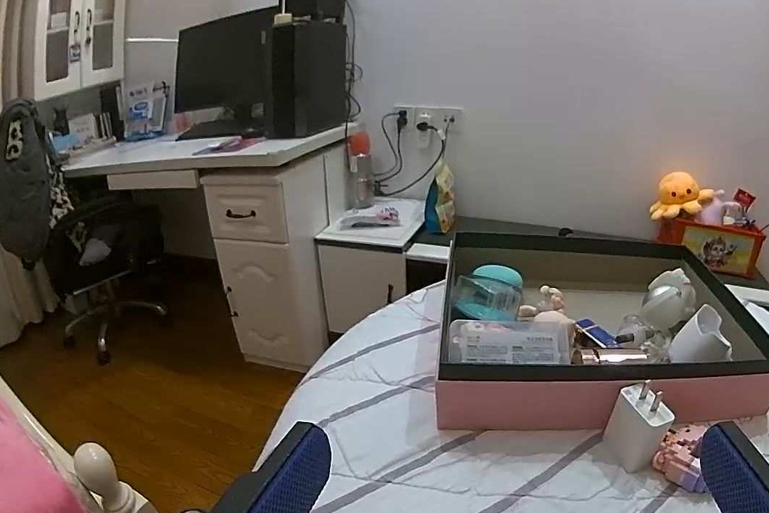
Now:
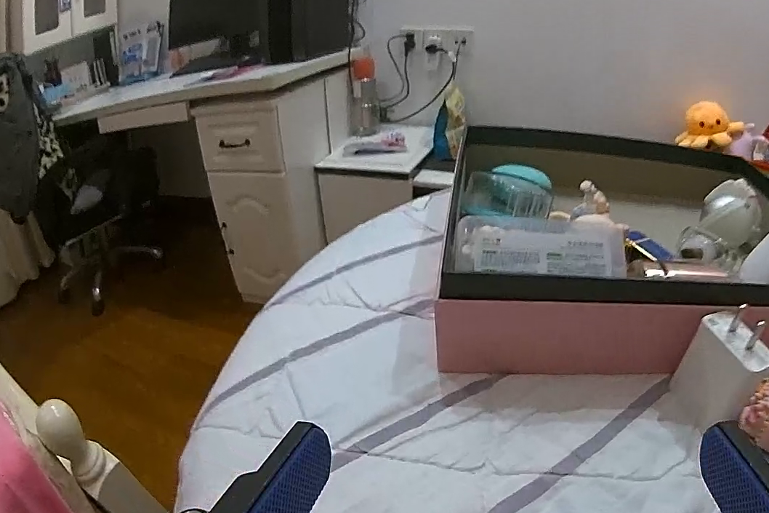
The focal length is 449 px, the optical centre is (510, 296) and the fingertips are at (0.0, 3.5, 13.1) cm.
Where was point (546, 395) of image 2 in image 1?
[512, 444]
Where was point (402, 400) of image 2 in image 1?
[413, 448]
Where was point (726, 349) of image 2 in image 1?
[635, 411]
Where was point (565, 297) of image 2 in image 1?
[524, 378]
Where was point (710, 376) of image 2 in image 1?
[626, 430]
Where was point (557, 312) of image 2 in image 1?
[519, 388]
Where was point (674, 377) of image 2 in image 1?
[605, 431]
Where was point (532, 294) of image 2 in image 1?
[501, 376]
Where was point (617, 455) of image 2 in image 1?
[560, 484]
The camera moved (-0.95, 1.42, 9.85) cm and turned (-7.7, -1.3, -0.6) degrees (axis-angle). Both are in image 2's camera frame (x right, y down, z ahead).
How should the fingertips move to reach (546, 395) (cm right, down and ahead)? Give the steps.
Match in image 1: (512, 444)
Lens distortion: small
Without the rotation = (512, 444) rotated by (7.7, 1.3, 0.6) degrees = (521, 380)
Shift in x = 521 - 546 = -25 px
Pixels from centre = 521 - 510 = 11 px
Depth = (focal length * move right - pixels from centre * move ahead) / shift = (449 * (-0.95) - 11 * 9.85) / (-25) = (-426.55 - 108.35) / (-25) = -534.9 / (-25) = 21.4 cm
Right of the camera = (x - centre x) * depth / focal length = (546 - 510) * 21.4 / 449 = 1.7 cm
Down from the camera = (y - centre y) * depth / focal length = (395 - 296) * 21.4 / 449 = 4.7 cm
From the fingertips = (right, down, depth) - fingertips = (1.7, 4.7, 21.4) - (0.0, 3.5, 13.1) = (1.7, 1.2, 8.3) cm
Would closing now pinch that exact spot? no
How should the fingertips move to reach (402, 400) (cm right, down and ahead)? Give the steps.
Match in image 1: (413, 448)
Lens distortion: too large to triangulate
Depth by eye ~ 19.8 cm
Right of the camera ~ -5.0 cm
Down from the camera ~ 4.8 cm
From the fingertips = (right, down, depth) - fingertips = (-5.0, 4.8, 19.8) - (0.0, 3.5, 13.1) = (-5.0, 1.3, 6.7) cm
Would closing now pinch that exact spot? no
